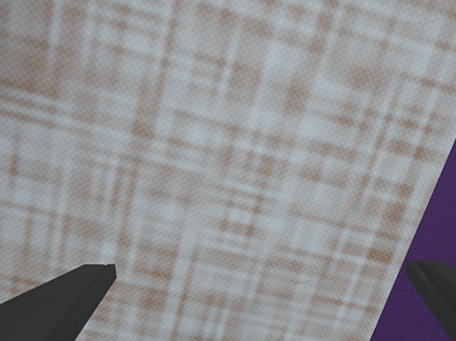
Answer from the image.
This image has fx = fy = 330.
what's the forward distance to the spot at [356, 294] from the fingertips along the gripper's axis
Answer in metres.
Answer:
About 0.039 metres.
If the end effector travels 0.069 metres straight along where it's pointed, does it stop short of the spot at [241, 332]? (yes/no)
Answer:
No.
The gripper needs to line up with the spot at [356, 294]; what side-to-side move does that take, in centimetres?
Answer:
Right: 4.1 centimetres.
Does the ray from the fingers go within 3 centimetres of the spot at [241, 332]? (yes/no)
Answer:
No.
